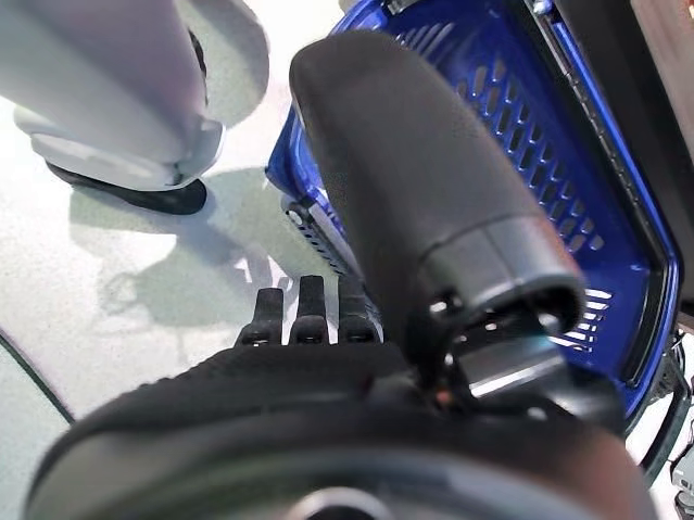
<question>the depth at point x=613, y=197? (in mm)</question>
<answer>368 mm</answer>
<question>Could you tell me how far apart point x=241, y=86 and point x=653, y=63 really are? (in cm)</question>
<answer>51.7 cm</answer>
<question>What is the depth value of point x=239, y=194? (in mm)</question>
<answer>531 mm</answer>
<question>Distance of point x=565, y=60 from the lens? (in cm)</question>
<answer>31.3 cm</answer>
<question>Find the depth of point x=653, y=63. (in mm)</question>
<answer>317 mm</answer>
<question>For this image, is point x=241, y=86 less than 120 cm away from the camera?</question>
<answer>yep</answer>
